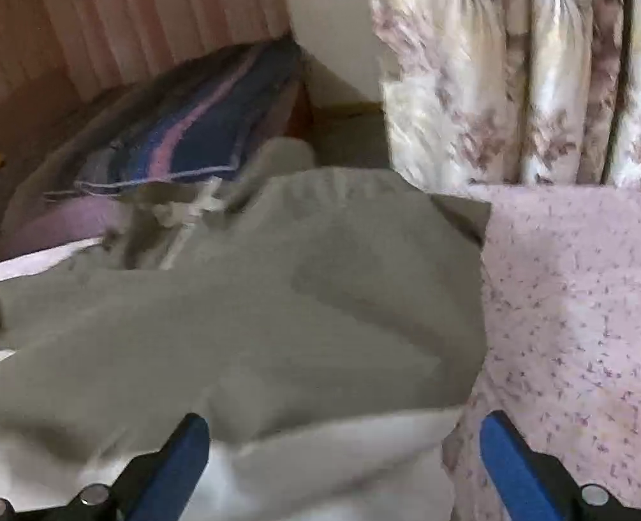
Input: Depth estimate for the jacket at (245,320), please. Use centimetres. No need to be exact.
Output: The depth is 18 centimetres.
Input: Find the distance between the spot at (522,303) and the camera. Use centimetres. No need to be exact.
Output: Estimated at 23 centimetres.
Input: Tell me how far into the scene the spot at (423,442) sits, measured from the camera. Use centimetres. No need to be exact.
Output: Estimated at 14 centimetres.
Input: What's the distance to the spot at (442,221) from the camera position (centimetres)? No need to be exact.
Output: 20 centimetres, roughly.
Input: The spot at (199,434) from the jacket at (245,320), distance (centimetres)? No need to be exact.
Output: Around 8 centimetres, point to point.
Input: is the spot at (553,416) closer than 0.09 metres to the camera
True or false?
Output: False
